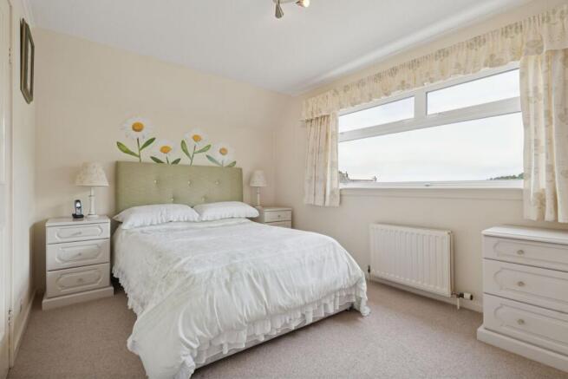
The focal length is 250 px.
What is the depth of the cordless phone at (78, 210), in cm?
225.0
